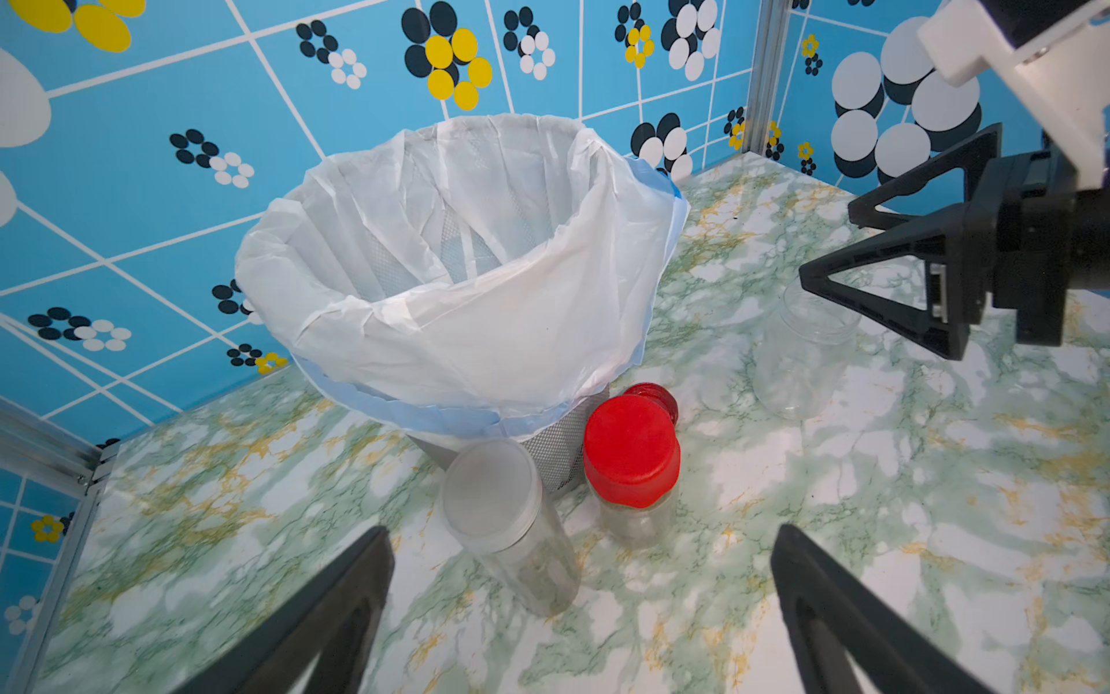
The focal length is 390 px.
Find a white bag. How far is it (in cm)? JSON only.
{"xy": [452, 270], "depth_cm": 40.5}
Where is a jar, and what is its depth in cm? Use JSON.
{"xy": [495, 504], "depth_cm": 21.2}
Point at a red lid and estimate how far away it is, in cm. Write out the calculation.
Pixel: (633, 454)
Endpoints: (584, 451), (680, 451)
Size in pixels = 680 - 584 = 96 px
Physical size ≈ 6.7 cm
Distance from the camera = focal length × physical size / size in pixels = 390 × 6.7 / 96 = 27.2 cm
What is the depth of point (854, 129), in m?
0.664
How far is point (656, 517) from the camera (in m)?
0.296
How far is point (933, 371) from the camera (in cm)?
41.7
